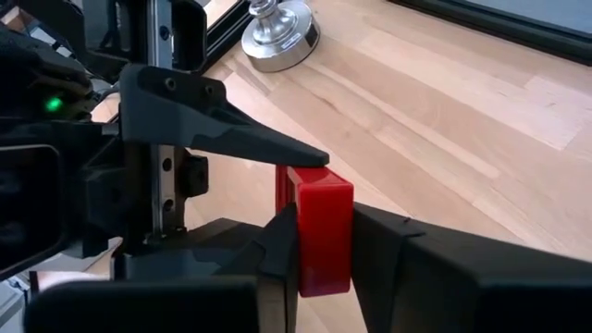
What's the camera's distance to the point at (360, 292)?
0.085 m.
From this vantage point, how far off is the point at (252, 149)?
0.116 m.
Measure how far the point at (252, 149) and the point at (328, 87) are from each other.
0.345 m.
Is the gap between the camera and the point at (328, 87) smaller than 0.7 m? Write 1 for yes and 0 for no.
1
